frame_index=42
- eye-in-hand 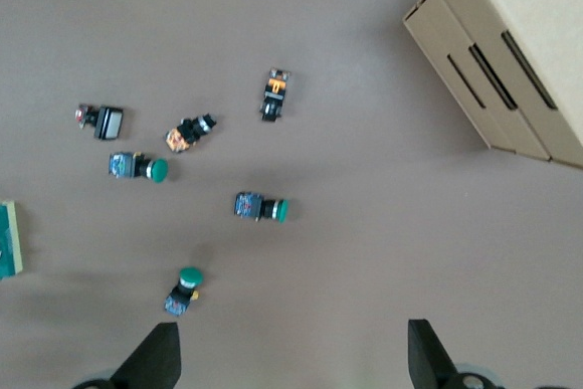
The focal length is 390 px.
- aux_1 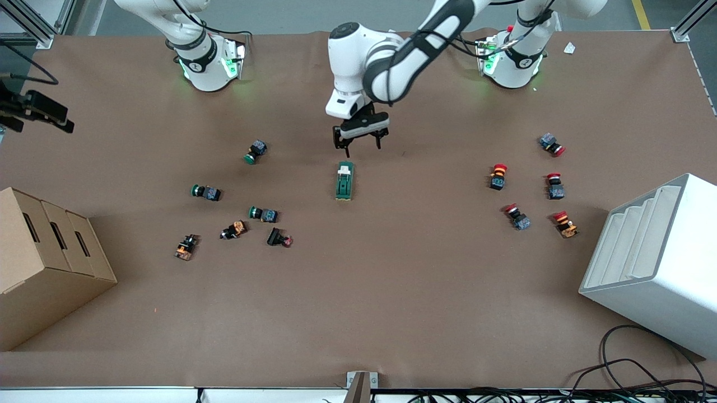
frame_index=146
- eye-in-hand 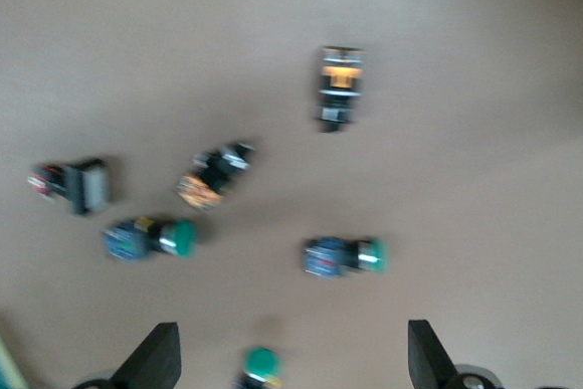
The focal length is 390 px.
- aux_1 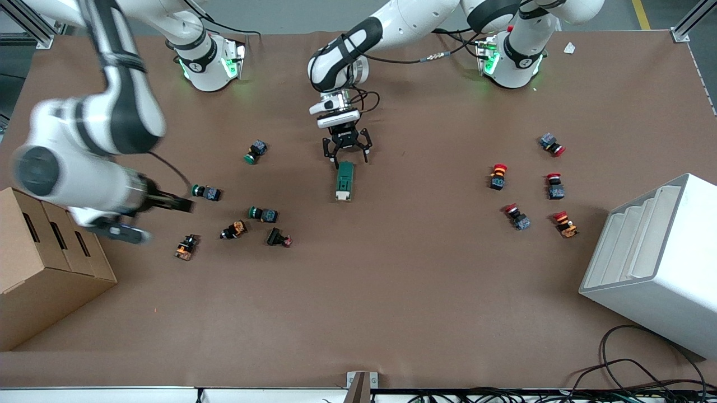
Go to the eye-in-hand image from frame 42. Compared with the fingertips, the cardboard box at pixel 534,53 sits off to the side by 204mm right.
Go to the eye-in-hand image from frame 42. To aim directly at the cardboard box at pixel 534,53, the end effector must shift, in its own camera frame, up.
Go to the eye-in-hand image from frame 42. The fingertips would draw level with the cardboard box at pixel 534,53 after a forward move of 197mm.
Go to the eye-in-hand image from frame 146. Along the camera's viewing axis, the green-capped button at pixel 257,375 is 440mm out.
